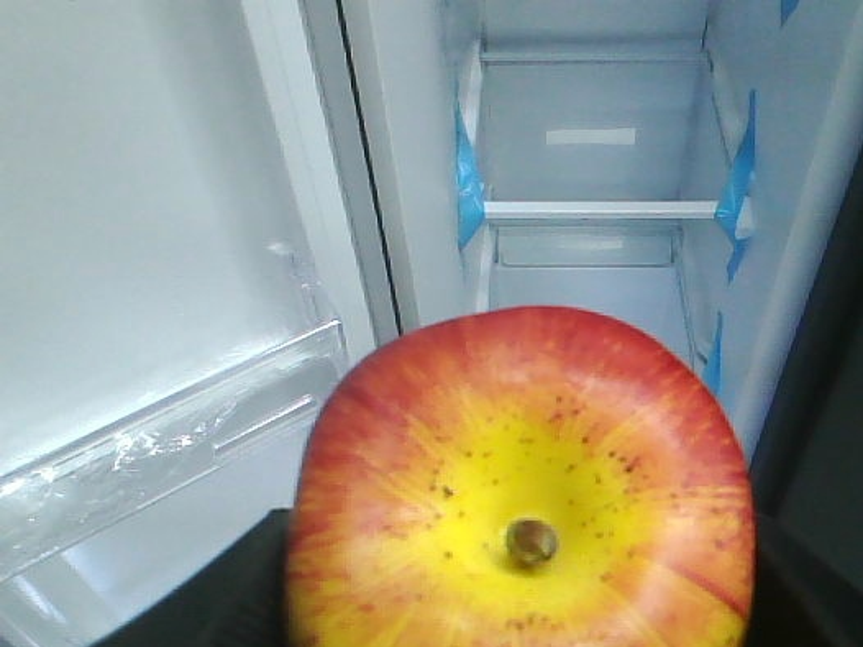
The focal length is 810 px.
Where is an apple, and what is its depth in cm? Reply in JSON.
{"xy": [522, 541], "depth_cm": 9.5}
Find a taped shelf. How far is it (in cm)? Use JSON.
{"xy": [599, 209], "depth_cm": 79.4}
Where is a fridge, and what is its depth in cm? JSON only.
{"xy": [599, 99], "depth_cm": 106.8}
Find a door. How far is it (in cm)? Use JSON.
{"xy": [148, 247], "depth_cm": 49.3}
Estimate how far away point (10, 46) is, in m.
0.388
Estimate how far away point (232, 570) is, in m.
0.092
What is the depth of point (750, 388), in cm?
82.5
